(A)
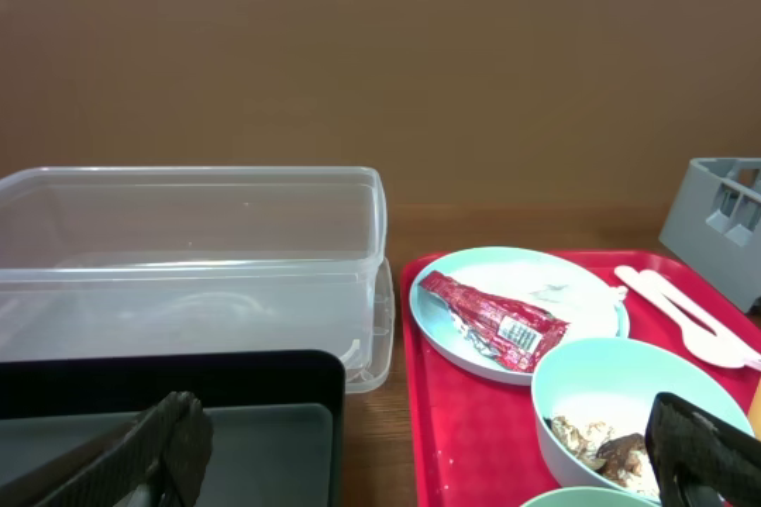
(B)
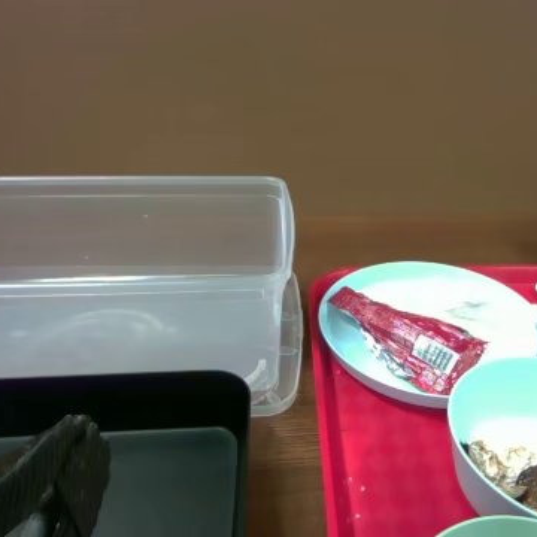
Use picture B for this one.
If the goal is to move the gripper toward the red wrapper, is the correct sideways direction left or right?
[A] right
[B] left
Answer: A
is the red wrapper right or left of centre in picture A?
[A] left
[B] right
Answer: B
